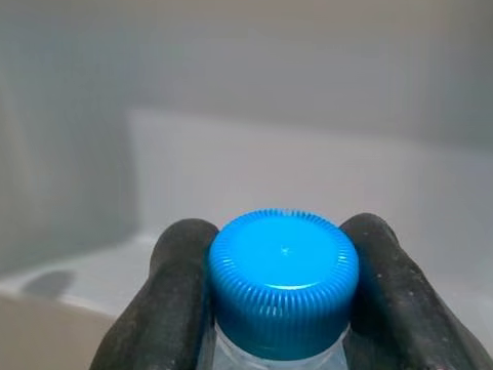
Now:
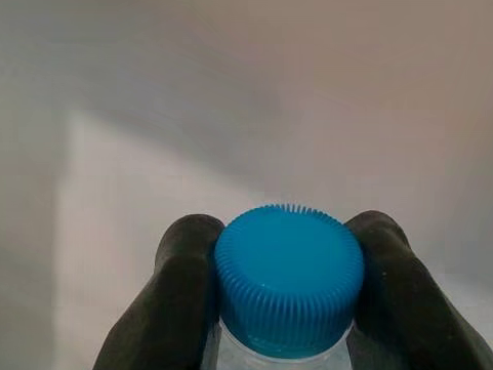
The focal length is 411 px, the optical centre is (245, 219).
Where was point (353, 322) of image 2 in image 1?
on the gripper
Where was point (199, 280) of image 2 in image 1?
on the gripper
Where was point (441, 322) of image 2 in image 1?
on the gripper
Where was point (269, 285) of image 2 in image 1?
moved
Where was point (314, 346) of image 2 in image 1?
on the gripper
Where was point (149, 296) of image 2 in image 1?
on the gripper
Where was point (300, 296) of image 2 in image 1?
moved
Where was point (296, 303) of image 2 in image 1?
moved
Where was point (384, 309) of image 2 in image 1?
on the gripper
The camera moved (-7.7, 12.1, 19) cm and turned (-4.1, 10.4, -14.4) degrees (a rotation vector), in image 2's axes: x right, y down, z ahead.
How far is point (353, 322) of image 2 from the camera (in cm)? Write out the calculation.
Match in image 1: it moves with the camera, so can't triangulate
Depth by eye ≈ 8.2 cm
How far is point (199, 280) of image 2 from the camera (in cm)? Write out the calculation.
Match in image 1: it moves with the camera, so can't triangulate
Depth by eye ≈ 6.9 cm
